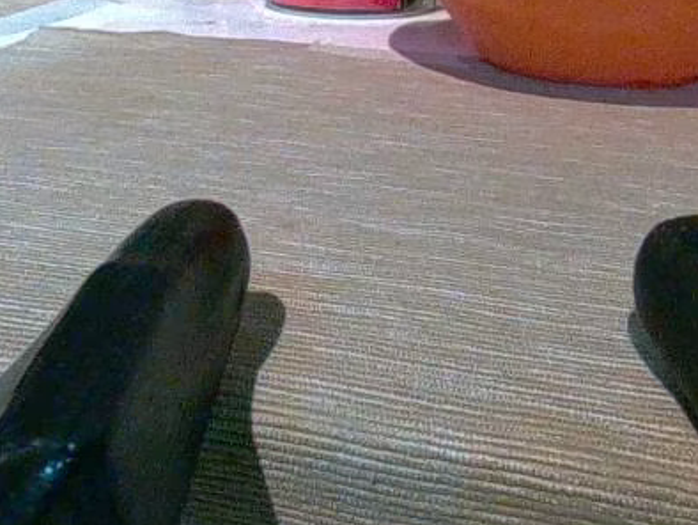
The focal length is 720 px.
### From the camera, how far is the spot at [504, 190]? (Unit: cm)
Its depth is about 16.4 centimeters.

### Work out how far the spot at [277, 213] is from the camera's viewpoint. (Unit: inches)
It's about 6.0 inches away.

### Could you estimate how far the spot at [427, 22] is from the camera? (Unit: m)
Estimated at 0.360 meters.

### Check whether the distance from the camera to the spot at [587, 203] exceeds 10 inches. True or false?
false

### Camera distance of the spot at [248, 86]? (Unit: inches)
It's roughly 9.7 inches from the lens.

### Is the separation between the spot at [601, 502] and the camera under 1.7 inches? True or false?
false

